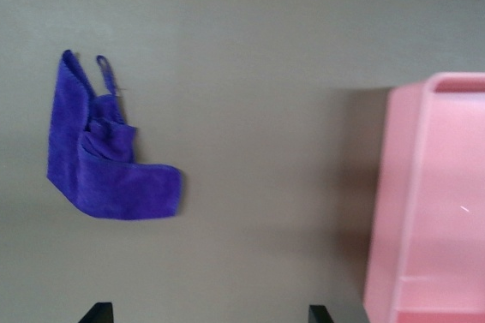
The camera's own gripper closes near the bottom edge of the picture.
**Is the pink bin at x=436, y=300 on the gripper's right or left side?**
That's right.

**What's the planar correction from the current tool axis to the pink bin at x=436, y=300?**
It's 29.2 cm right and 12.6 cm down in the gripper's frame.

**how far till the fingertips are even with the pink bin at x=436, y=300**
27.7 cm from the fingertips.

